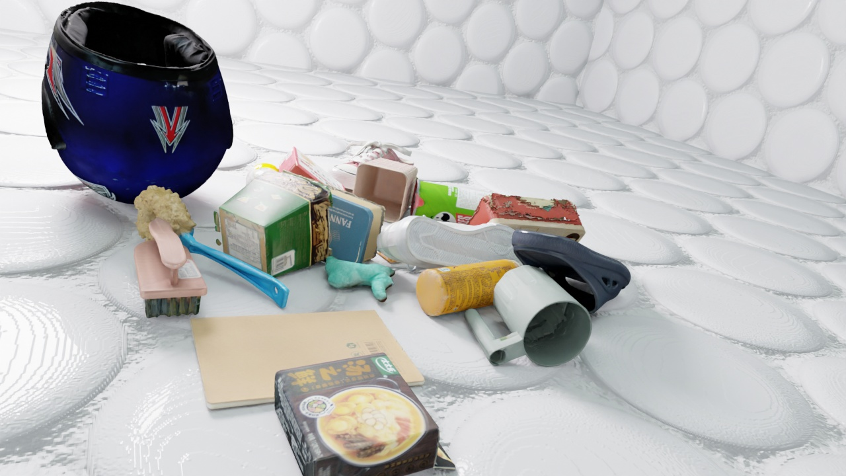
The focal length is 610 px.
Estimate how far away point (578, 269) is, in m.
0.783
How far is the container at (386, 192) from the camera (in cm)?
106.7
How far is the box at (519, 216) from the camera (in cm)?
97.4
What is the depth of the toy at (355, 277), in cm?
77.5
